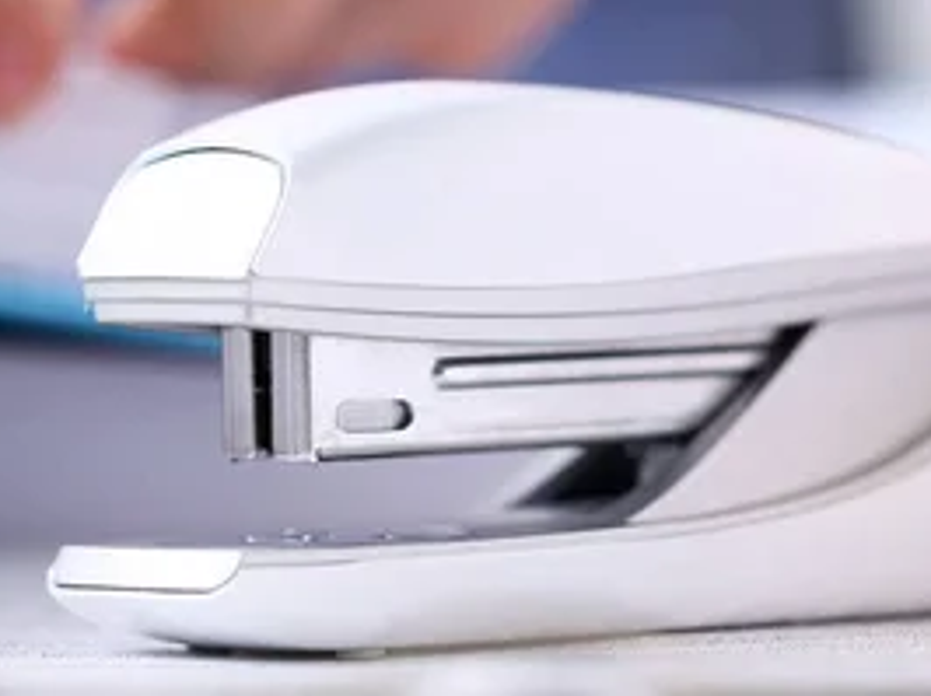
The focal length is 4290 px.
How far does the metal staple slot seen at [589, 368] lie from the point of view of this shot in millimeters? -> 460 mm.
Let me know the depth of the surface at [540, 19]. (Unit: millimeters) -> 579 mm.
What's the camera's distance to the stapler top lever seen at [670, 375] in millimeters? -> 465 mm.
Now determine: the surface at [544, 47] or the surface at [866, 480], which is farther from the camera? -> The surface at [544, 47].
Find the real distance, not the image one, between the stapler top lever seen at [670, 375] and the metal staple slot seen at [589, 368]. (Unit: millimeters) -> 10 mm.
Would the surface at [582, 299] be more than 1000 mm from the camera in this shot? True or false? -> False.
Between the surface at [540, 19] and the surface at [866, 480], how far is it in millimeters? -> 124 mm.
